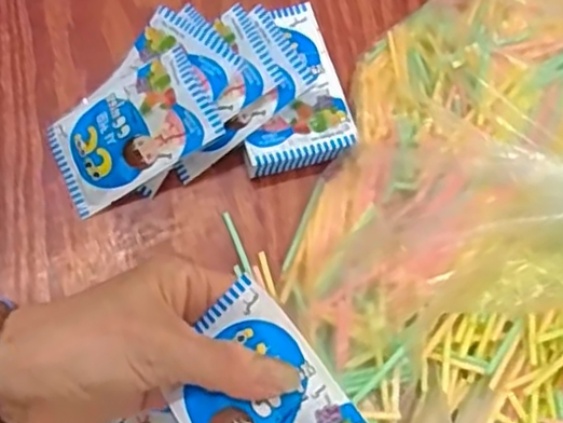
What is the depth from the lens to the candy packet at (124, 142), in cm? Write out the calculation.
Opposite edges: (62, 178), (205, 91)
Real size across the view ≈ 10.2 cm
Size in the image = √((205 − 62)² + (178 − 91)²) = 167 px
Focal length ≈ 720 px
Depth = focal length × real size / size in the image = 720 × 10.2 / 167 = 44.0 cm
